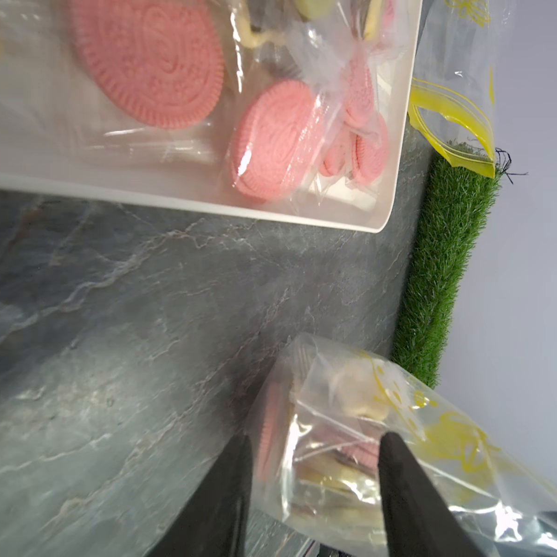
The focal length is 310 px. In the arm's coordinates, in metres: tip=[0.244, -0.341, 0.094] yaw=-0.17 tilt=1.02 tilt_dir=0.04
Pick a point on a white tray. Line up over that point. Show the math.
White tray: at (0, 159)
Where the gripper would land: (163, 375)
Error right in the image ≈ -0.037 m
Error up in the image ≈ 0.080 m
Image right, in the arm's axes = (cos(yaw), sin(yaw)) = (cos(-0.17), sin(-0.17)) = (0.986, -0.169)
Image up, in the arm's axes = (-sin(yaw), cos(yaw)) = (0.169, 0.986)
Move = error right × image right + error up × image up = -0.037 × (0.986, -0.169) + 0.080 × (0.169, 0.986) = (-0.023, 0.085) m
Target = tip + move = (0.244, -0.341) + (-0.023, 0.085) = (0.221, -0.256) m
Distance to move = √((-0.023)² + 0.085²) = 0.088 m
Lined up before the move (within 0.02 m)? 0.088 ≥ 0.02, so no
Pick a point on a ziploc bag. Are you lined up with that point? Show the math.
Ziploc bag: at (468, 28)
Where the gripper would land: (163, 375)
Error right in the image ≈ 0.316 m
Error up in the image ≈ 0.202 m
Image right, in the arm's axes = (cos(yaw), sin(yaw)) = (cos(-0.17), sin(-0.17)) = (0.986, -0.169)
Image up, in the arm's axes = (-sin(yaw), cos(yaw)) = (0.169, 0.986)
Move = error right × image right + error up × image up = 0.316 × (0.986, -0.169) + 0.202 × (0.169, 0.986) = (0.346, 0.146) m
Target = tip + move = (0.244, -0.341) + (0.346, 0.146) = (0.590, -0.195) m
Distance to move = √(0.346² + 0.146²) = 0.376 m
Lined up (within 0.02 m)? 0.376 ≥ 0.02, so no
